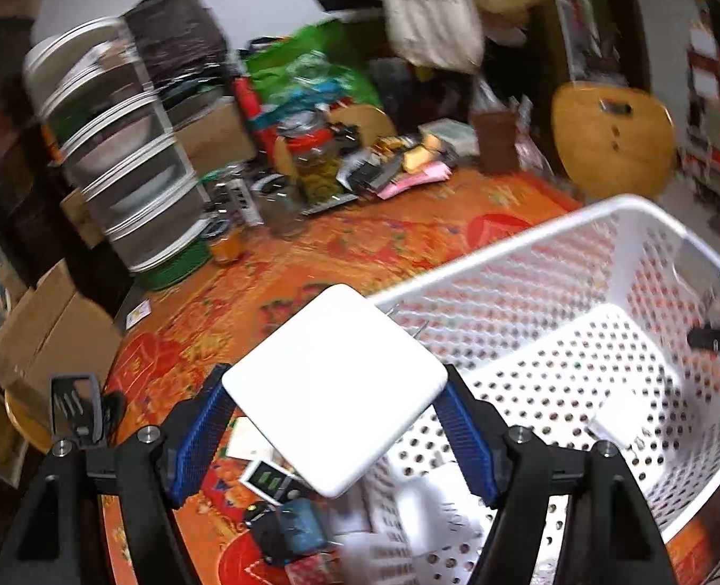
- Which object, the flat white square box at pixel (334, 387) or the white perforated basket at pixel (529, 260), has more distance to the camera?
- the white perforated basket
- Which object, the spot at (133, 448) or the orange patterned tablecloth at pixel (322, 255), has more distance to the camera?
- the orange patterned tablecloth at pixel (322, 255)
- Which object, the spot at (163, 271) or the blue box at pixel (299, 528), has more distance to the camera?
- the spot at (163, 271)
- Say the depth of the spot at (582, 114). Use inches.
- approx. 27.3in
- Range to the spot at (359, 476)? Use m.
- approx. 0.085m
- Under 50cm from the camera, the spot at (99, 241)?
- nope
